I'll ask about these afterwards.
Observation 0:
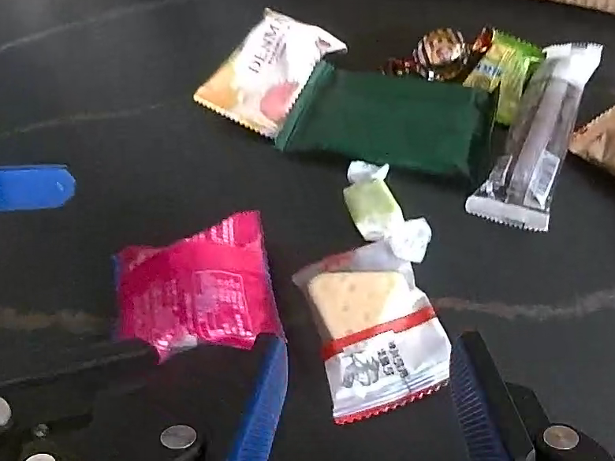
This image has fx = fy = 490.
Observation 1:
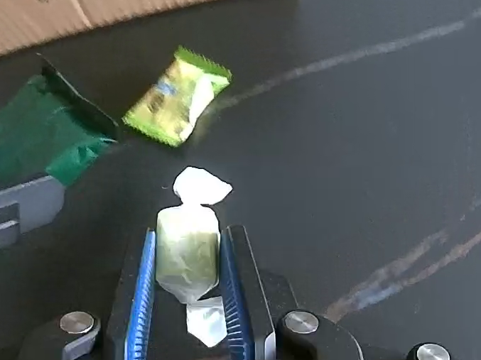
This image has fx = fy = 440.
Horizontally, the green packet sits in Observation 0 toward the right.
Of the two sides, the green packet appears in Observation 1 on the left.
